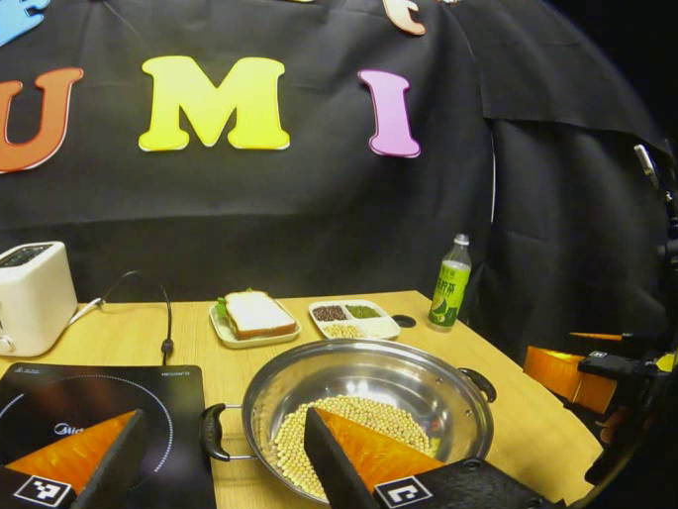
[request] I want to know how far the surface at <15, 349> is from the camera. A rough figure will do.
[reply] It's 26cm away.
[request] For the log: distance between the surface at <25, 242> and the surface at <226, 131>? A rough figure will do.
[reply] 55cm
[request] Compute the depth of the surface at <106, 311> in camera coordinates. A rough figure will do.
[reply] About 49cm from the camera.
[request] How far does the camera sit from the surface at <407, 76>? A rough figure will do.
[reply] That's 79cm.
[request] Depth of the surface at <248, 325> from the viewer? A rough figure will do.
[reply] Approximately 48cm.
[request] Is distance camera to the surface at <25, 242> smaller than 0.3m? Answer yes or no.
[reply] No.
